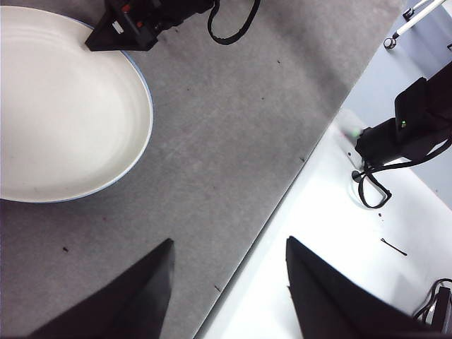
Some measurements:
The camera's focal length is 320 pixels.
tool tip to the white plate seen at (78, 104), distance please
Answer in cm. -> My estimate: 28.5 centimetres.
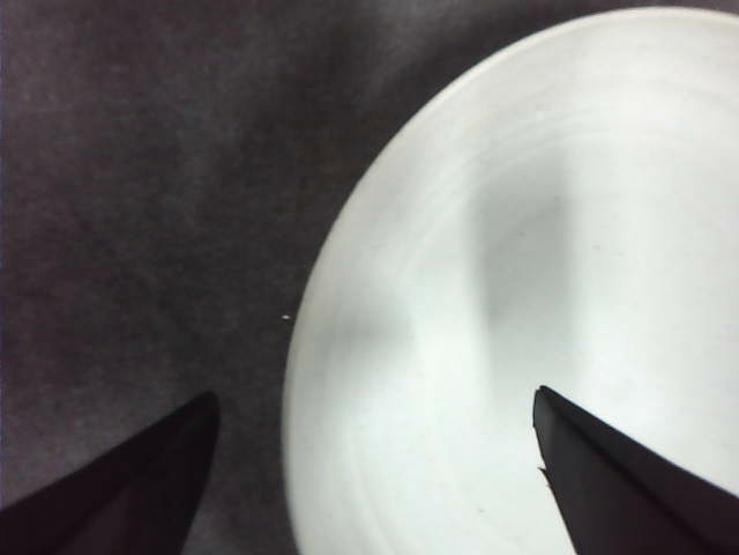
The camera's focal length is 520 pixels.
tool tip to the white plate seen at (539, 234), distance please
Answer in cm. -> My estimate: 6.8 centimetres.
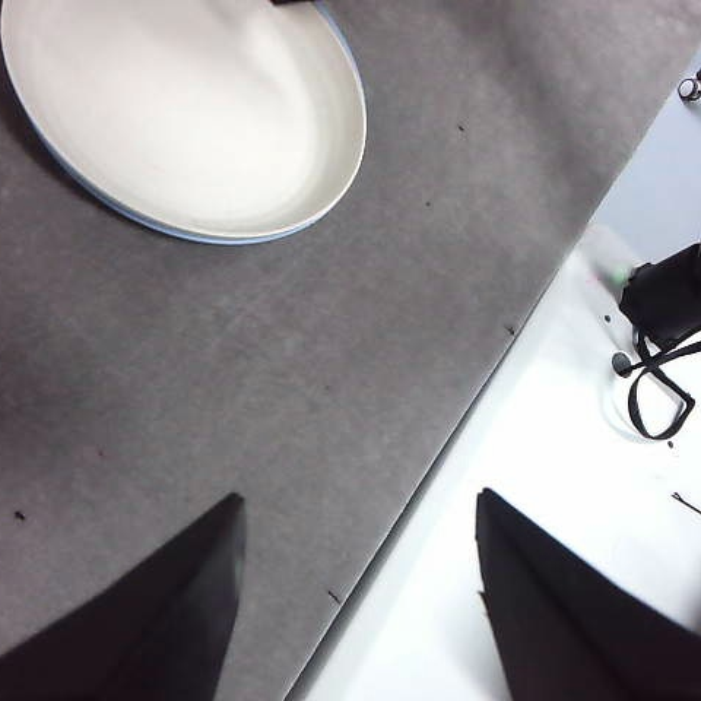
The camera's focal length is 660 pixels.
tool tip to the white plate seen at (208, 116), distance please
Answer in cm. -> My estimate: 34.2 centimetres.
